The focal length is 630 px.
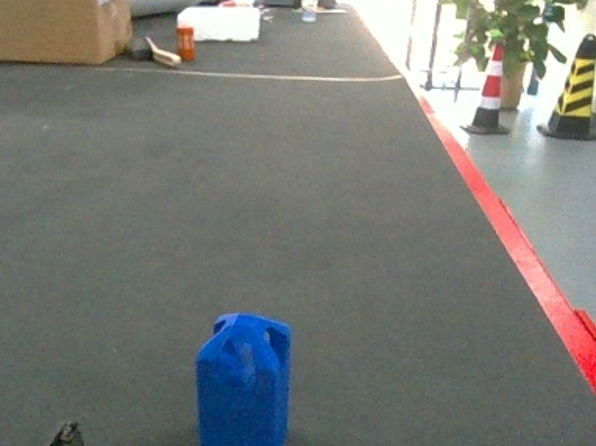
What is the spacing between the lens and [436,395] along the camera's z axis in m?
0.432

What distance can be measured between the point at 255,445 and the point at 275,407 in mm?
29

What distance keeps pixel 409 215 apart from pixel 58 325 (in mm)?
421

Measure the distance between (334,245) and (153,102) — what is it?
0.654m

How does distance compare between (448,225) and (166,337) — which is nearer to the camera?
(166,337)

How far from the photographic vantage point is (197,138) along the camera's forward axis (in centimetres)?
98.5

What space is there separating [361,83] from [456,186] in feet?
2.023

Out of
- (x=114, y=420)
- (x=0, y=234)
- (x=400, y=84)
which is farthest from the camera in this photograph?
(x=400, y=84)

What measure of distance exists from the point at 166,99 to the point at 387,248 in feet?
2.305

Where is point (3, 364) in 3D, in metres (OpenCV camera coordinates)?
(-0.215, 0.104, 0.439)

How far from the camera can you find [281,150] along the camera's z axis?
3.107 feet

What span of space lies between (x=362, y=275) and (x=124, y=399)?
271mm

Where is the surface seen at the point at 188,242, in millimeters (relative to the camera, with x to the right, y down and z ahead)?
(-115, 21, 647)

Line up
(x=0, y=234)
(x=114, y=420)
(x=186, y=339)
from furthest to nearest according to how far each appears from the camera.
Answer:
(x=0, y=234) → (x=186, y=339) → (x=114, y=420)

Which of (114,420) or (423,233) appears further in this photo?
(423,233)

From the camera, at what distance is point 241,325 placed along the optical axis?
33.0 cm

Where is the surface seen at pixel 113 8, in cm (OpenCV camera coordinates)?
(-45.8, -53.1, 155.9)

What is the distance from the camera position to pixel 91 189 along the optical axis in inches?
30.41

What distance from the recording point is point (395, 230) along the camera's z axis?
706mm

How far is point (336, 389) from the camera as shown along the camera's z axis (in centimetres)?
43.1

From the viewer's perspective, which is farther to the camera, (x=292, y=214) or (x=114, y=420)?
(x=292, y=214)

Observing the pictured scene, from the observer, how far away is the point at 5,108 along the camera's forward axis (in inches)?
43.17

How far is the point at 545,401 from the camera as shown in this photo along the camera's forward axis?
0.432m
